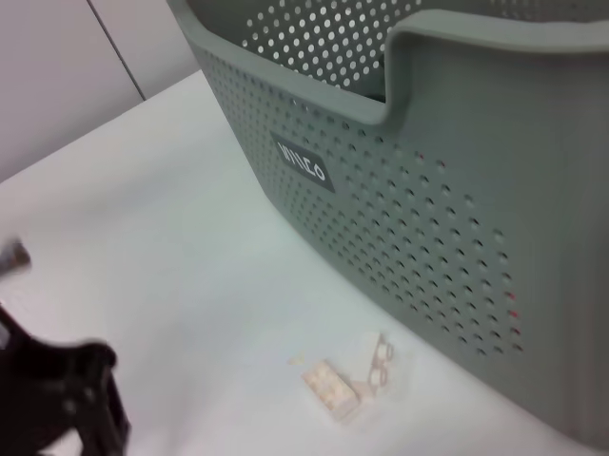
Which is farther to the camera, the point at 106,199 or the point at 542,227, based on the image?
the point at 106,199

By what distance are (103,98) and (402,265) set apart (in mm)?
573

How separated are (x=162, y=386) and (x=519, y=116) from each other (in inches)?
10.97

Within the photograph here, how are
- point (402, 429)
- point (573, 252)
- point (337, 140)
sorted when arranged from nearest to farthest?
point (573, 252) → point (337, 140) → point (402, 429)

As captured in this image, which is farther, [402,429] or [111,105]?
[111,105]

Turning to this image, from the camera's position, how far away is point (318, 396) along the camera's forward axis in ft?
1.000

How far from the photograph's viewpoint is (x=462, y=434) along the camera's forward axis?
26.5cm

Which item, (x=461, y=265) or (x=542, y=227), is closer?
(x=542, y=227)

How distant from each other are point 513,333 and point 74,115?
0.639 m

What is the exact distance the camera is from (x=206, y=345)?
0.361 meters

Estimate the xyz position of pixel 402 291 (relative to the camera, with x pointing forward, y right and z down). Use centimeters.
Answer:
(27.1, 4.3, 2.8)

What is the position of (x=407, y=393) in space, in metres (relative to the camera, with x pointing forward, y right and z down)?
(0.289, 0.048, 0.081)

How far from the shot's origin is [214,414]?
32.0 cm

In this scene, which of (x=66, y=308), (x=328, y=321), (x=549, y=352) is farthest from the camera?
(x=66, y=308)

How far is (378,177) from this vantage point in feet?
0.724

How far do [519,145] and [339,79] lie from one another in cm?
34.9

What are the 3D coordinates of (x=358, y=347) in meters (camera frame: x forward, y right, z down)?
(0.319, 0.026, 0.064)

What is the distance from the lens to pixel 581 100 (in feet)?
0.409

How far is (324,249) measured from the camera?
0.343 metres

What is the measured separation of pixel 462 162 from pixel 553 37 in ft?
0.187

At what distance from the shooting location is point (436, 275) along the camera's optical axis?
0.231 metres

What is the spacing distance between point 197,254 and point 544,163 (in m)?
0.326

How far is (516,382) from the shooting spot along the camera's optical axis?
0.237 meters
